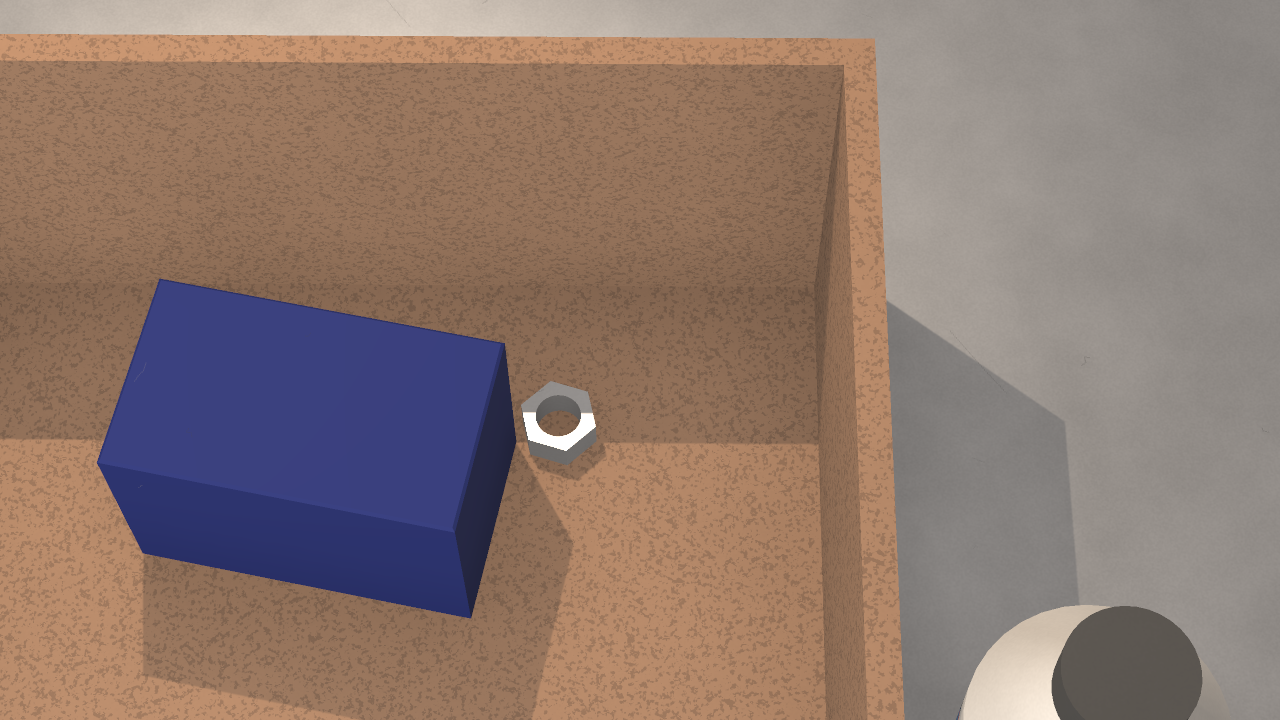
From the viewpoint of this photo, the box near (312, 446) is 60.5 centimetres away.
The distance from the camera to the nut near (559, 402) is 67.4 centimetres.
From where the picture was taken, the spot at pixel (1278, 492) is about 67.1 centimetres away.
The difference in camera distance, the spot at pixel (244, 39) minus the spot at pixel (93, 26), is -14.6 centimetres.
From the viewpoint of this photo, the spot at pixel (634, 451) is 67.3 centimetres away.
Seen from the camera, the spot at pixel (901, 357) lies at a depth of 69.0 centimetres.
